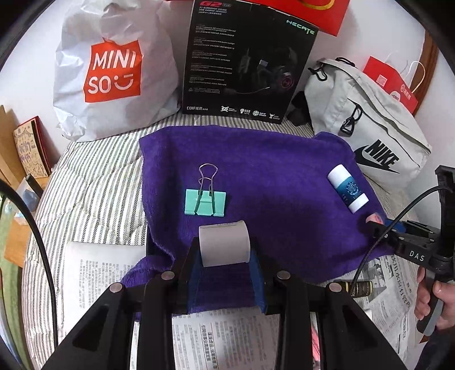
Compared with the left side of the image, does the right side show less or more of the white shopping bag at (116, 84)?
(A) less
(B) more
Answer: (A)
Were the two exactly the same model, which would appear tinier in this gripper's view, the green binder clip or the white tape roll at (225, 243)?
(A) the white tape roll
(B) the green binder clip
Answer: (B)
With the camera turning rightward, would whatever is at the centre of the current view leave the shot earlier or later than the white shopping bag at (116, 84)?
(A) earlier
(B) later
Answer: (B)
If the camera were focused on the white tape roll, would switching to the green binder clip mean focusing farther away?
(A) no
(B) yes
Answer: (B)
